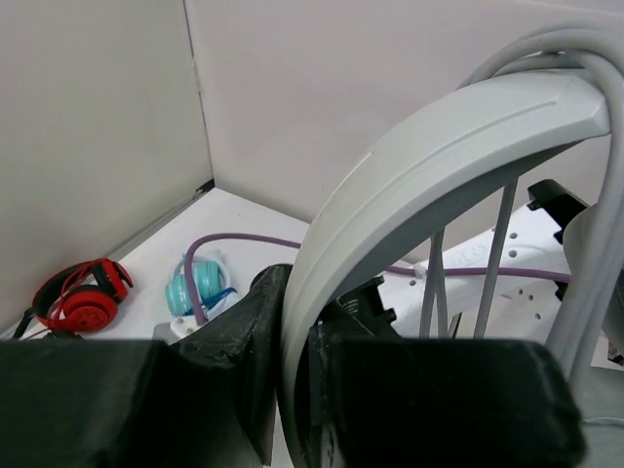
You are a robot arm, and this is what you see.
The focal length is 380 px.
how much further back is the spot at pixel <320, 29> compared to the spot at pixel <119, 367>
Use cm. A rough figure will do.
Depth-wise, the spot at pixel <320, 29> exceeds the spot at pixel <119, 367> by 65 centimetres.

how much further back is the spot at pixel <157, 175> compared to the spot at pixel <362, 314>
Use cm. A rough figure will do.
Depth-wise, the spot at pixel <157, 175> exceeds the spot at pixel <362, 314> by 52 centimetres.

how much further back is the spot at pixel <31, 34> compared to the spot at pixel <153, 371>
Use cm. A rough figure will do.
Depth-wise, the spot at pixel <31, 34> exceeds the spot at pixel <153, 371> by 54 centimetres.

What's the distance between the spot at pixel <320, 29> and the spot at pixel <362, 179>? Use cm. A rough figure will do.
The spot at pixel <320, 29> and the spot at pixel <362, 179> sit about 69 centimetres from each other.

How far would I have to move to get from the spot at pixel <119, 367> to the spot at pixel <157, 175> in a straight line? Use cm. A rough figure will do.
In the real scene, the spot at pixel <119, 367> and the spot at pixel <157, 175> are separated by 96 centimetres, point to point.

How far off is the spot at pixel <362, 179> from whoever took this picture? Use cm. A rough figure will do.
From the lens, the spot at pixel <362, 179> is about 10 centimetres away.

